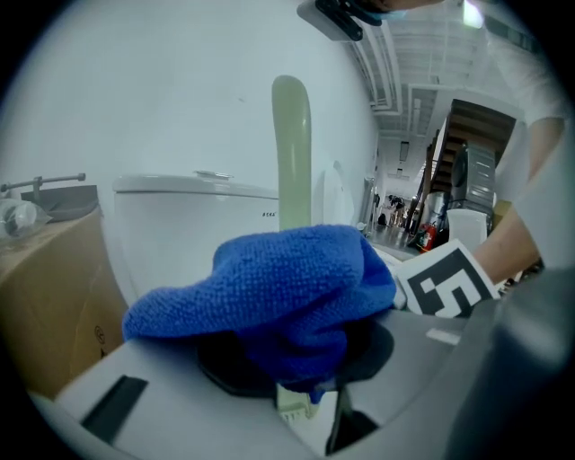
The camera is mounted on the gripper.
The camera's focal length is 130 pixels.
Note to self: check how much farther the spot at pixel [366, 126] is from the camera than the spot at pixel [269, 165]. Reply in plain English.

From the viewpoint, the spot at pixel [366, 126] is farther than the spot at pixel [269, 165] by approximately 106.9 centimetres.

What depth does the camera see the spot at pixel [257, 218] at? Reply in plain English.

The depth of the spot at pixel [257, 218] is 32.9 centimetres.

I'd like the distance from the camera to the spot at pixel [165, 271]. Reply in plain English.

The distance from the camera to the spot at pixel [165, 271] is 19.2 centimetres.

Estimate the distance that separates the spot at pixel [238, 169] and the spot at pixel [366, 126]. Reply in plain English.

distance from the spot at pixel [238, 169] to the spot at pixel [366, 126] is roughly 228.9 centimetres

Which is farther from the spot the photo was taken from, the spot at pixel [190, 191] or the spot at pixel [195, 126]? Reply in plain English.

In terms of distance to the camera, between the spot at pixel [190, 191] and the spot at pixel [195, 126] the larger belongs to the spot at pixel [195, 126].

